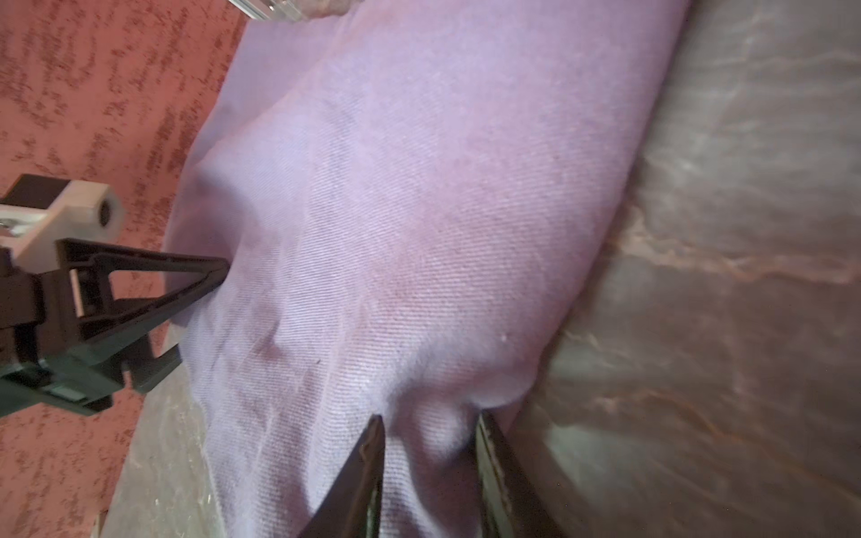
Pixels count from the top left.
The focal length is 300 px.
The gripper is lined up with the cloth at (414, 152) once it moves 0.5 centimetres left and 7.2 centimetres up.
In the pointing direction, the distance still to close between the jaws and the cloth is 5.6 centimetres.
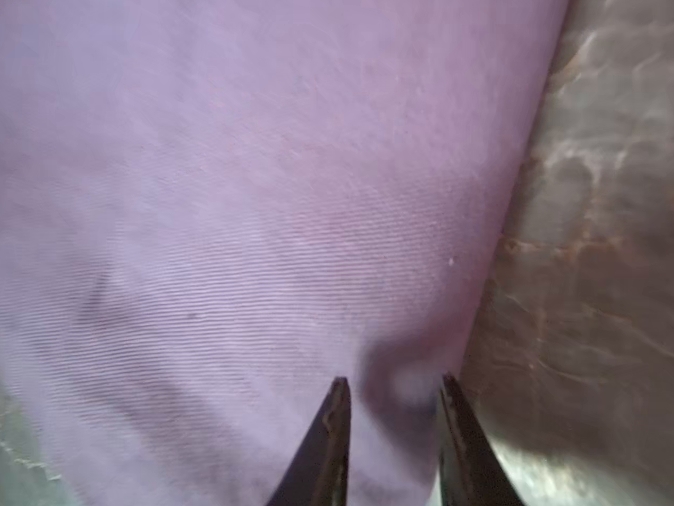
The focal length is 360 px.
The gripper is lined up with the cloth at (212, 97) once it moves 5.5 centimetres left and 6.5 centimetres up.
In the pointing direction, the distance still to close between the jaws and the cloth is 4.9 centimetres.
